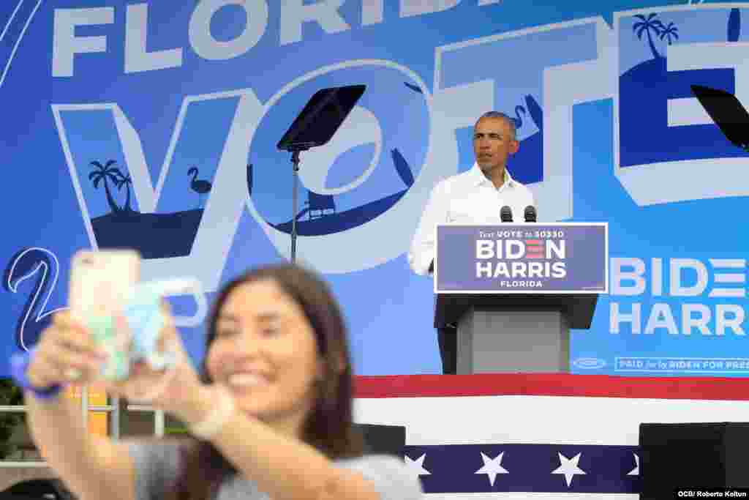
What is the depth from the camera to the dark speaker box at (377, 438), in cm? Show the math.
Opposite edges: (356, 430), (406, 433)
True size across the view ≈ 16.4 cm
Size in the image = √((406 - 356)² + (433 - 430)²) = 50 px
Focal length ≈ 2590 px
Distance from the camera = focal length · true size / size in the image = 2590 · 16.4 / 50 = 849.5 cm
